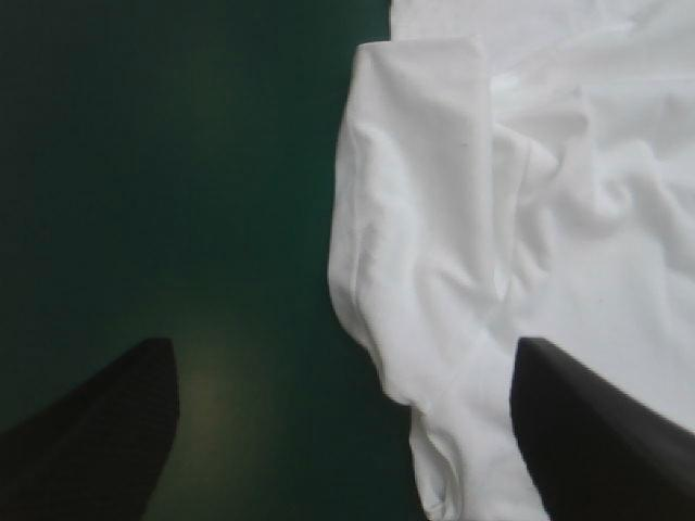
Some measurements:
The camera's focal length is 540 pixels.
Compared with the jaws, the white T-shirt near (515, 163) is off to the right.
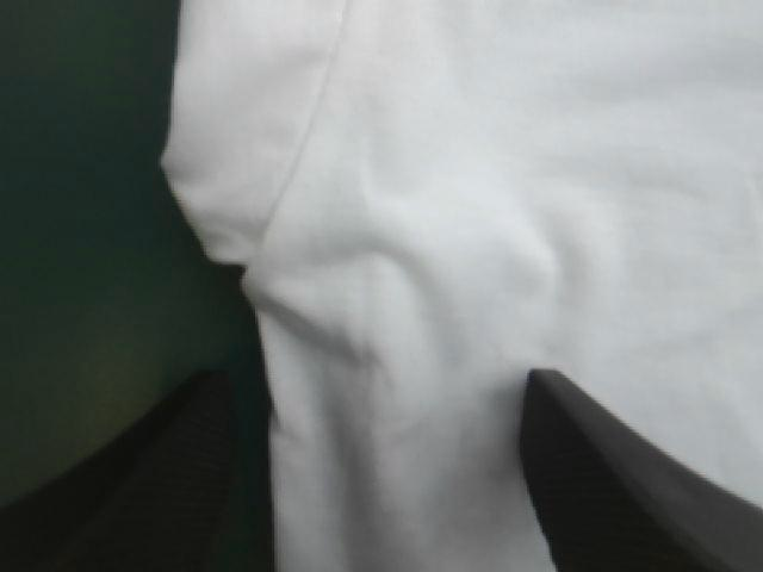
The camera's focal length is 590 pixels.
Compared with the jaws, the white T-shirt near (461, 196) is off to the right.
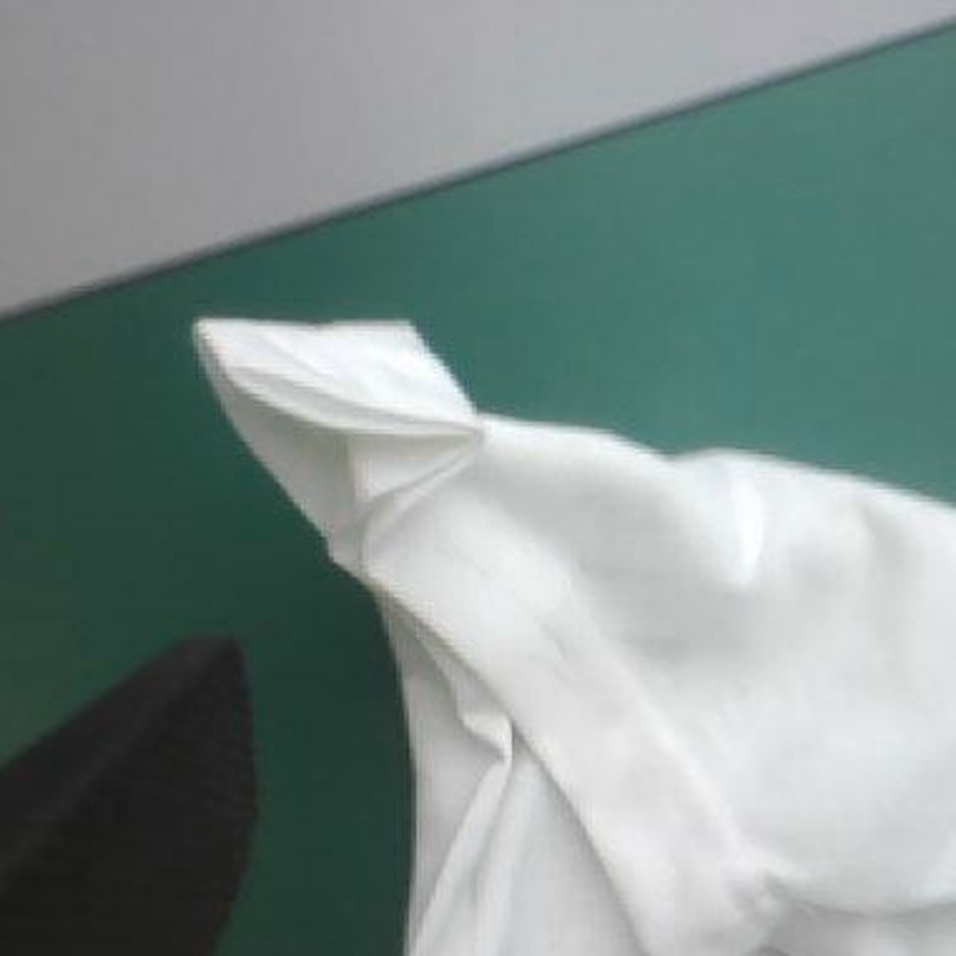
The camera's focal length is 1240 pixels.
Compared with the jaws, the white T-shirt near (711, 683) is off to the right.
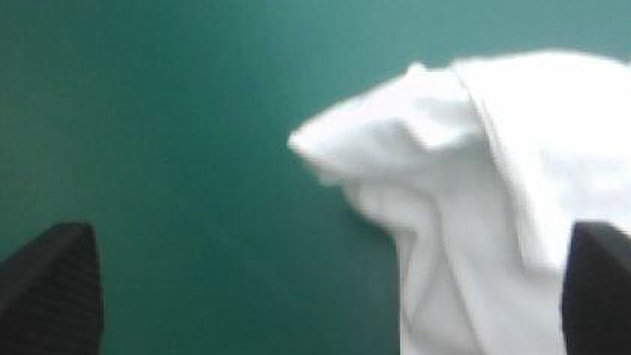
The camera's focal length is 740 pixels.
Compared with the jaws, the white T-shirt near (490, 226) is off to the right.
